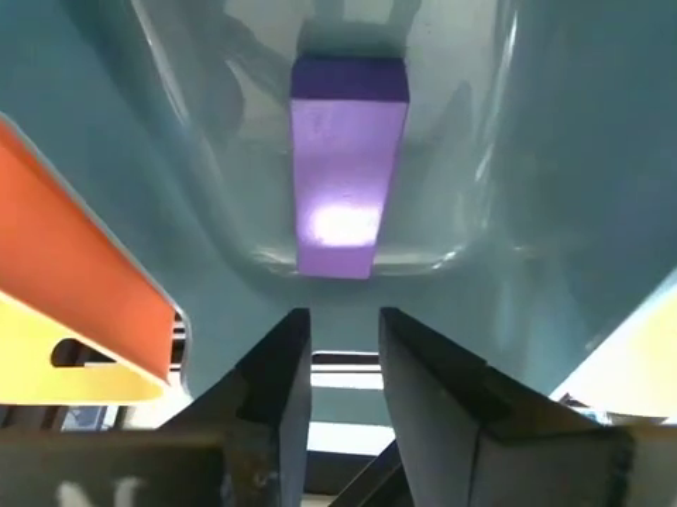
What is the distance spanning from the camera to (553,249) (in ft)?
0.339

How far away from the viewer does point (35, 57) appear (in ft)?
0.246

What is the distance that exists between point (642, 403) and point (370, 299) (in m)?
0.084

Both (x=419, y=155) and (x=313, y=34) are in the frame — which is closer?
(x=313, y=34)

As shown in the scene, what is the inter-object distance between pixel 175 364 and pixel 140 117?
0.075 meters

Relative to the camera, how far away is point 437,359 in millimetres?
78

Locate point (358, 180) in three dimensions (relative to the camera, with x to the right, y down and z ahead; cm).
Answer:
(0.5, -1.8, 11.1)

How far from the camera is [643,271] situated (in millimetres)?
70

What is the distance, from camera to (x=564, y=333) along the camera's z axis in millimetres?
99

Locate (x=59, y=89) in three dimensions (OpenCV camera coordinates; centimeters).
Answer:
(-5.2, -3.1, 8.1)

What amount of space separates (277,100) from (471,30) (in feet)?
0.150

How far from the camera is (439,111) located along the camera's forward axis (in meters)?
0.111

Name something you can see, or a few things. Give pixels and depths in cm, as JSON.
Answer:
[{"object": "blue-grey tray", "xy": [213, 157], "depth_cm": 12.6}, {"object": "purple bar", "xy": [346, 164], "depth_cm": 10.7}]

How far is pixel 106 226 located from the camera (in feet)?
0.323

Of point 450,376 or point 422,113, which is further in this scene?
point 422,113

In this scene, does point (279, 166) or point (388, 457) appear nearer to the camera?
point (279, 166)

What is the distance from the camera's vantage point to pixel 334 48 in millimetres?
98

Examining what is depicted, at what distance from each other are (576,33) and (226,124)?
7.9 cm
